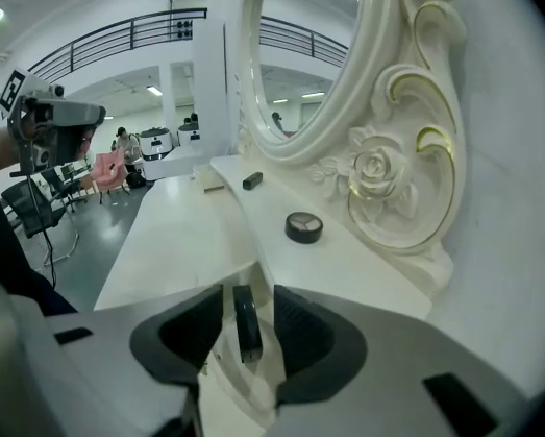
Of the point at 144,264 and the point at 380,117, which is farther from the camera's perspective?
the point at 144,264

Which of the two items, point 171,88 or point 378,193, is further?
point 171,88

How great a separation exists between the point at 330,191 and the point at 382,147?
4.11 inches

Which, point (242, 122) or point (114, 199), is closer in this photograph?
point (242, 122)

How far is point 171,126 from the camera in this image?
242.7cm

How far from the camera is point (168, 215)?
399mm

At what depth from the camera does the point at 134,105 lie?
2.730m

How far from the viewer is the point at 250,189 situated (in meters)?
0.329

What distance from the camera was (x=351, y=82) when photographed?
140mm

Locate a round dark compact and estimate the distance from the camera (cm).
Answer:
(303, 225), 20.3 cm

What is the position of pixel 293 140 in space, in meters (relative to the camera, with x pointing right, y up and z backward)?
(0.041, 0.142, -0.271)

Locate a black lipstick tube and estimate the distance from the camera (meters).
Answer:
(253, 180), 0.335 meters

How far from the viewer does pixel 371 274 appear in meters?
0.157

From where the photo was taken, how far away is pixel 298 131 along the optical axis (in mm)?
254

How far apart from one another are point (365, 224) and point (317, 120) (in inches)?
6.22

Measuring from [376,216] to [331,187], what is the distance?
0.269 feet

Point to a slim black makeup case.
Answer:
[246, 326]

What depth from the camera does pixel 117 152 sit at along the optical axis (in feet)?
6.325

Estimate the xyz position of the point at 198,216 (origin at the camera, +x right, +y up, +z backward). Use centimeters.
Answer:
(-20.4, 0.5, -40.5)
